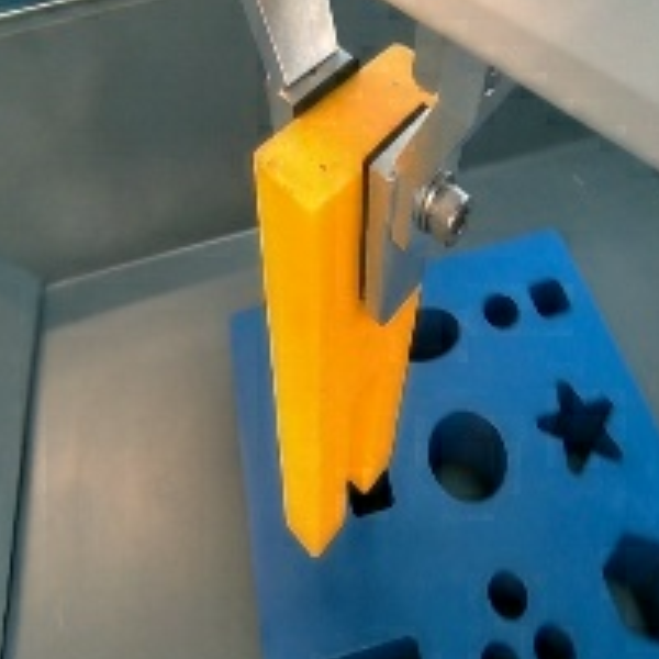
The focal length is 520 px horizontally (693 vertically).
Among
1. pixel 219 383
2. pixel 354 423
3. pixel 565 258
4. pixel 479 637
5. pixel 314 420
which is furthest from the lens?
pixel 219 383

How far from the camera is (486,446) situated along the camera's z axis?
0.299 metres

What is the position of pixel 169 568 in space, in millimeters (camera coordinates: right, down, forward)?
(-97, 109, 306)

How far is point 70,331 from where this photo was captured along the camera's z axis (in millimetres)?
400

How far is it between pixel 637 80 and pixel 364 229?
7.5 cm

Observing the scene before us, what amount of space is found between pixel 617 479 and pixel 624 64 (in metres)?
0.247

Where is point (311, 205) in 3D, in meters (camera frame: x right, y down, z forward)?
(-0.004, -0.021, 0.117)

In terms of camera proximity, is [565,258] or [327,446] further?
[565,258]

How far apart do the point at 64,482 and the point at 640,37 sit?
0.364 meters

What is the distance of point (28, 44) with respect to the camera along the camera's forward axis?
0.350m

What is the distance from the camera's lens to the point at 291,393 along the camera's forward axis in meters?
0.166

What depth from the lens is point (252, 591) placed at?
0.977 feet

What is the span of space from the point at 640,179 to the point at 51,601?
0.509 metres

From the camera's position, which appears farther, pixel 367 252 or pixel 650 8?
pixel 367 252

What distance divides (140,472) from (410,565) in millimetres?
188

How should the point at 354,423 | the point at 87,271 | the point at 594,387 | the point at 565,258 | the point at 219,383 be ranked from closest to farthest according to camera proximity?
the point at 354,423 < the point at 594,387 < the point at 565,258 < the point at 219,383 < the point at 87,271

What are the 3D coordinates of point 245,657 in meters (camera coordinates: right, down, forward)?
(-0.047, 0.138, 0.281)

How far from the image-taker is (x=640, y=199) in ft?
1.424

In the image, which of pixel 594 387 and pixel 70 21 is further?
pixel 70 21

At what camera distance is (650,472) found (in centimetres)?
26.8

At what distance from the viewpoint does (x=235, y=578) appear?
0.302 meters

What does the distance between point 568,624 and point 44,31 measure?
412 mm

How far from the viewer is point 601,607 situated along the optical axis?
23.8 cm
